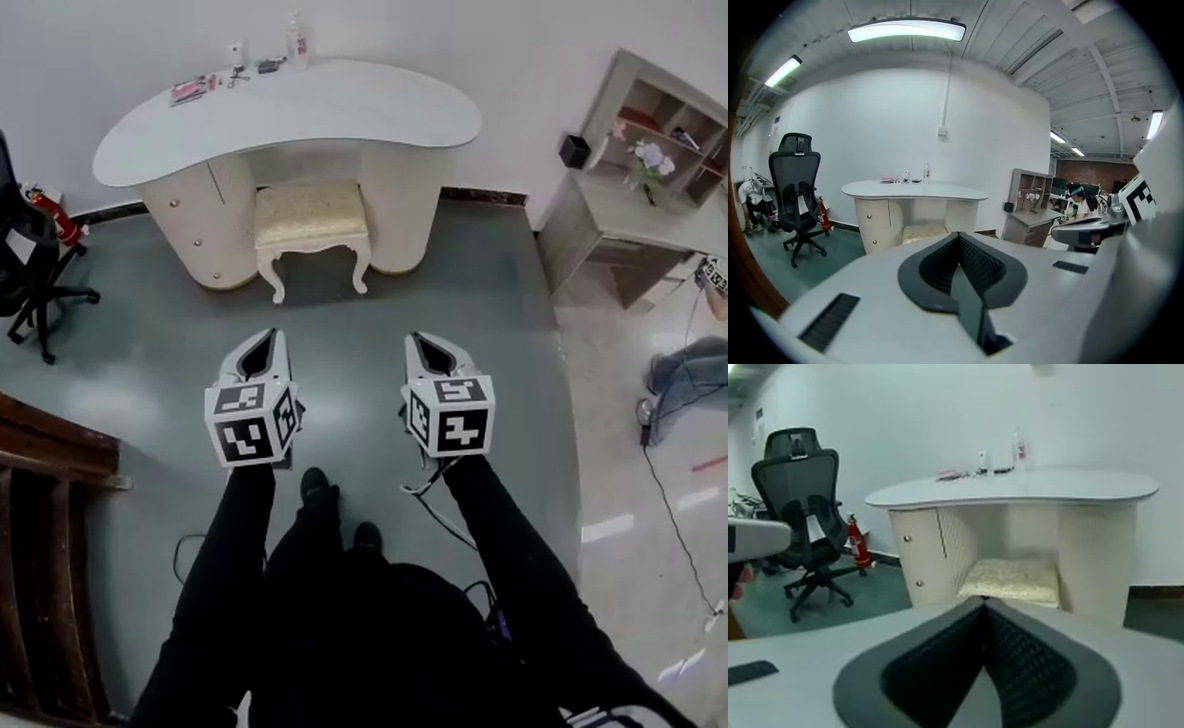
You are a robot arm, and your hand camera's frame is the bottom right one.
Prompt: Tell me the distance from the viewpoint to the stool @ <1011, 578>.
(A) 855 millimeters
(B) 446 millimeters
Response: A

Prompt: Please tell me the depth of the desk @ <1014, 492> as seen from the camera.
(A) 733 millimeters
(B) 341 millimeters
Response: A

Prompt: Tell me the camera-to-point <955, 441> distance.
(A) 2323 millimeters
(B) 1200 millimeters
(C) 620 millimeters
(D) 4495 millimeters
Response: B

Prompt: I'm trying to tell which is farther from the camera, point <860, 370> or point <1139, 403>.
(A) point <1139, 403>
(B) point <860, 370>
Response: B

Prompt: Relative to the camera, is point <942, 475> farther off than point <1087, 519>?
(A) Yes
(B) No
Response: A

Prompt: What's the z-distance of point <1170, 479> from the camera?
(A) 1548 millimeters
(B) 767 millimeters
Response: B

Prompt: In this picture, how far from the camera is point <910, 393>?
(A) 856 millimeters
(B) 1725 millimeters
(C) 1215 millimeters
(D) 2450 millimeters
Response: C

